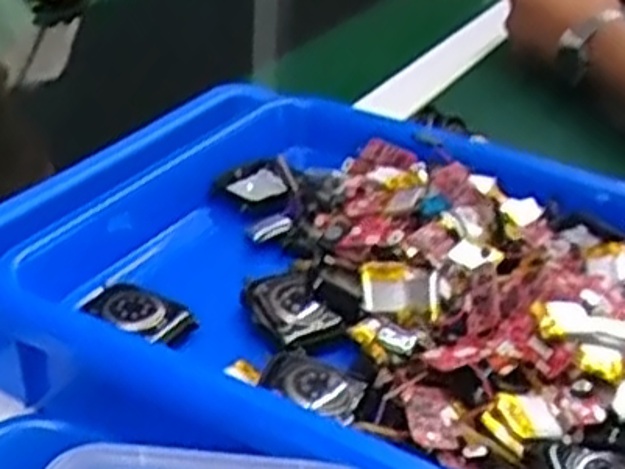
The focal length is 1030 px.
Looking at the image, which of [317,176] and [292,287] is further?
[317,176]

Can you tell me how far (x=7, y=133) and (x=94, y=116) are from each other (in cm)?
23.7

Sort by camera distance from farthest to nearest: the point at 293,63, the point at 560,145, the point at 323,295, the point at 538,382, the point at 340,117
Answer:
the point at 293,63 > the point at 560,145 > the point at 340,117 > the point at 323,295 > the point at 538,382

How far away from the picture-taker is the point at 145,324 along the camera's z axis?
406 millimetres

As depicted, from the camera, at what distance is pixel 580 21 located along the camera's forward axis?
2.449 feet

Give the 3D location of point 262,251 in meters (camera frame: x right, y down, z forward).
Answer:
(-0.023, 0.008, 0.472)

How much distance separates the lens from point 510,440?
35.8cm

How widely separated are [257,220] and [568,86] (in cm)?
36.6

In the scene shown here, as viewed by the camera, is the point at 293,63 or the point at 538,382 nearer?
the point at 538,382

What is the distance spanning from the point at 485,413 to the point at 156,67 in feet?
4.067

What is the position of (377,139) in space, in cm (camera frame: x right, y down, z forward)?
(3.3, -4.9, 53.0)

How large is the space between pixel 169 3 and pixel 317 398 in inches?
46.30

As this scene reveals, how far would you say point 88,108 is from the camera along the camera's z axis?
5.227 ft

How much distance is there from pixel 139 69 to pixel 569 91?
90.1 cm

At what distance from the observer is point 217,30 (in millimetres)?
1444

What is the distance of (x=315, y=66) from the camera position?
1.415 metres

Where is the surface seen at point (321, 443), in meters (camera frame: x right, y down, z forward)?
(0.003, 0.068, 0.338)

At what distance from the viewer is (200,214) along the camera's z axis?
509 millimetres

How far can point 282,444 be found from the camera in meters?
0.344

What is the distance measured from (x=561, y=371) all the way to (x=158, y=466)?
149 millimetres

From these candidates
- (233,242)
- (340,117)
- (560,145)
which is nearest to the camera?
(233,242)

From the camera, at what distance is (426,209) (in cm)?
44.8

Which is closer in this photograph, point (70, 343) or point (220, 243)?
point (70, 343)
